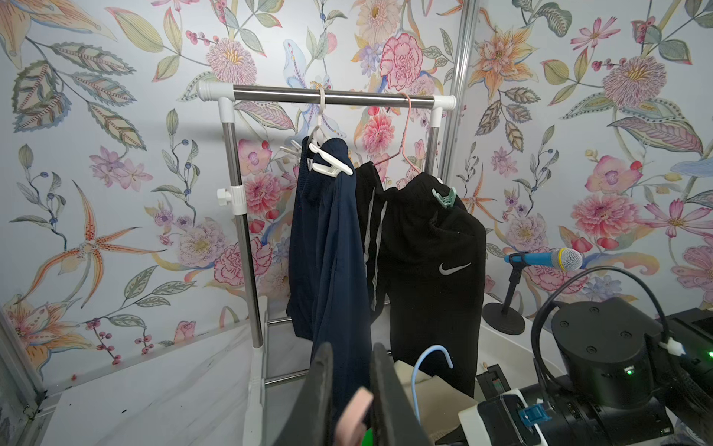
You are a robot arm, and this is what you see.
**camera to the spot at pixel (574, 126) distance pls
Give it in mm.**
654mm.

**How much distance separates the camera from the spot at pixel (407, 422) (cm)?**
6cm.

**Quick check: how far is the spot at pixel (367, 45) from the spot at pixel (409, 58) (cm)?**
16cm.

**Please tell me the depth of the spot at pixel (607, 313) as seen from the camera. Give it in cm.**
22cm.

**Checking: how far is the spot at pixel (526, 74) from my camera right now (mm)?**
729mm.

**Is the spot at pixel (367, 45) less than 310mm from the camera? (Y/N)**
N.

